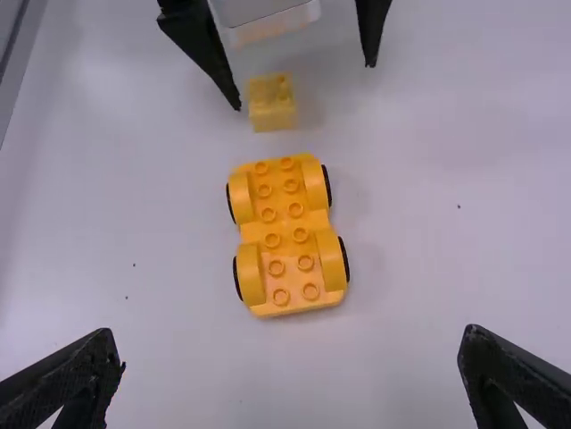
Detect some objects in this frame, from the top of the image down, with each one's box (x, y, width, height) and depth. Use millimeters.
- yellow toy block: [248, 74, 49, 58]; 237 mm
- orange toy car base: [227, 154, 122, 162]; 191 mm

